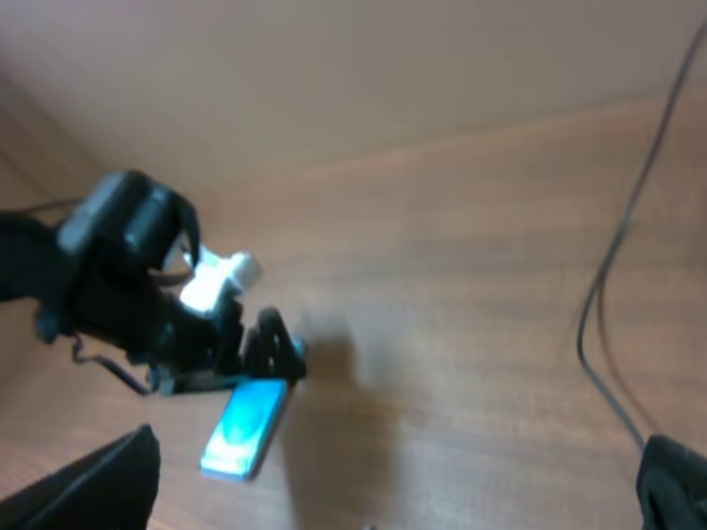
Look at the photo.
Prompt: whats the distance gripper tips -> the phone
Response: 41.1 centimetres.

